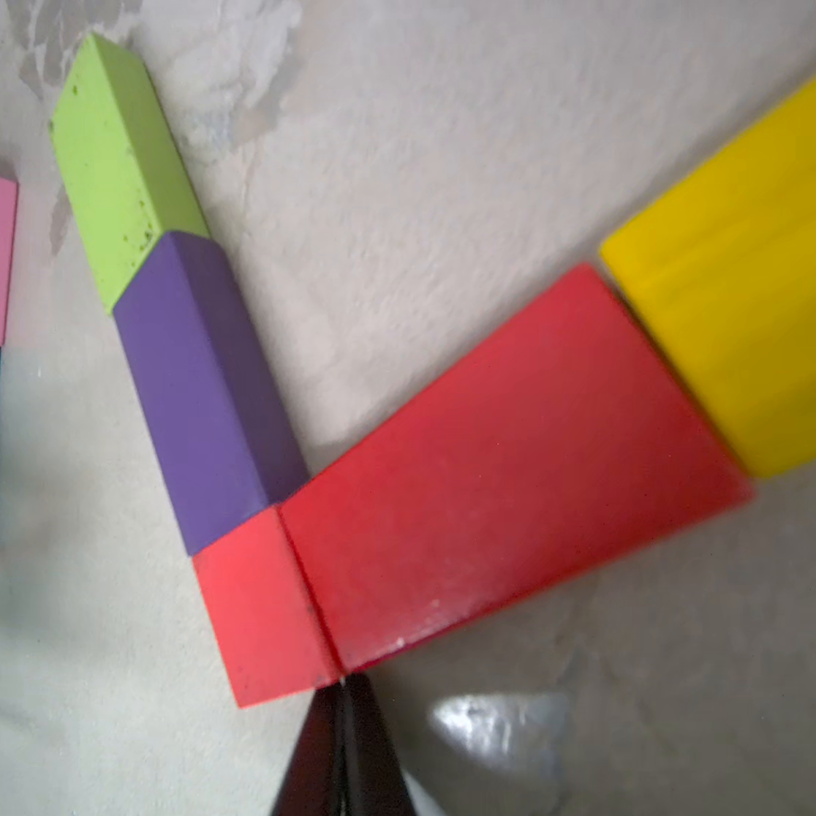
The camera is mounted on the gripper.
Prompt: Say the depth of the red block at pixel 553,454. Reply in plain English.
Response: Relative to the camera, the red block at pixel 553,454 sits at a depth of 62 millimetres.

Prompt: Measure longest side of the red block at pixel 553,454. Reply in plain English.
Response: The longest side of the red block at pixel 553,454 is approximately 61 millimetres.

